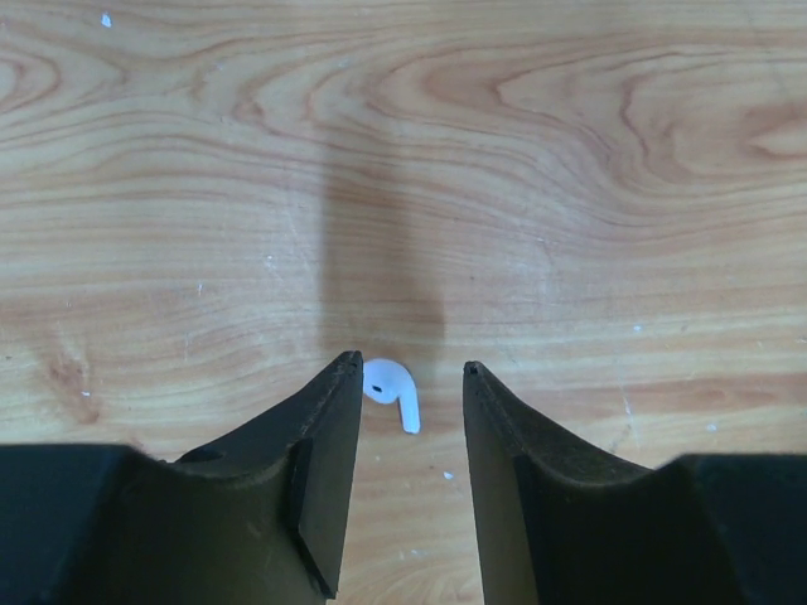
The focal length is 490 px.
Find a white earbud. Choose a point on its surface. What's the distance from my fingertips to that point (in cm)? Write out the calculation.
Where the fingertips would meet: pixel (408, 368), depth ≈ 14.9 cm
White earbud: pixel (387, 381), depth ≈ 17.5 cm
Ahead = object depth - fingertip depth = 17.5 - 14.9 = 2.6 cm
Right of the fingertips ≈ -0.8 cm
Down from the fingertips ≈ 0.8 cm
Distance = √(ahead² + right² + down²) = √(2.6² + (-0.8)² + 0.8²) = 2.8 cm
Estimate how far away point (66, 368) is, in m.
0.168
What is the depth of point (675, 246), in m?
0.165
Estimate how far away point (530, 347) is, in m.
0.175
